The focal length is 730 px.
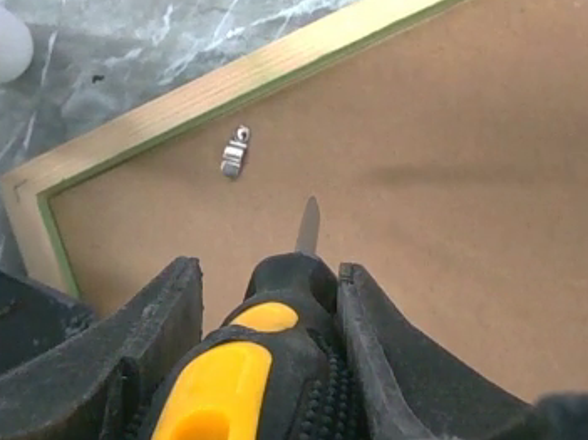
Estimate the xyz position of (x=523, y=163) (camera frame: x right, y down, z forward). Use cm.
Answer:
(8.9, -2.2, 28.2)

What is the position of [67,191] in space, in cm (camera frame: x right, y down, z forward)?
(-9.9, -1.3, 31.7)

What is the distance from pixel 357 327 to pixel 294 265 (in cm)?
4.4

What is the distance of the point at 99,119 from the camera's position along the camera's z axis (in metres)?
0.329

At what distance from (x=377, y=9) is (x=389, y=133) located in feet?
0.166

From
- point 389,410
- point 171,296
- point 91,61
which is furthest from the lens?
point 91,61

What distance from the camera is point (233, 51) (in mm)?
320

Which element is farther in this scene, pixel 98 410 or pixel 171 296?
pixel 171 296

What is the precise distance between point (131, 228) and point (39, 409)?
0.240 metres

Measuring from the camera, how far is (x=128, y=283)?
309 mm

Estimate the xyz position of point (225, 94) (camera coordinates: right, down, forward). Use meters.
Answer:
(-0.028, -0.052, 0.298)

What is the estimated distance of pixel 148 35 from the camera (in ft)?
1.075

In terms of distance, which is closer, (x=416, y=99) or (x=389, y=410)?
(x=389, y=410)

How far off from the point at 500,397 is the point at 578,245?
0.699ft

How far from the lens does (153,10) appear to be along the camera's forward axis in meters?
0.328

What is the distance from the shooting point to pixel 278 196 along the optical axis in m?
0.299

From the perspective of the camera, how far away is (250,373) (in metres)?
0.097

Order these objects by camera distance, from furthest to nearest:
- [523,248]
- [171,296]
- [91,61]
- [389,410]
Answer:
[91,61]
[523,248]
[171,296]
[389,410]

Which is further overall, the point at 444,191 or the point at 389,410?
the point at 444,191

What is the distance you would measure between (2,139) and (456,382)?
0.301m

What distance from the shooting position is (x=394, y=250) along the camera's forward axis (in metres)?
0.289

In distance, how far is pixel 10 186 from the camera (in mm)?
315

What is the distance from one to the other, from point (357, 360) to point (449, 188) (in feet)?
0.644
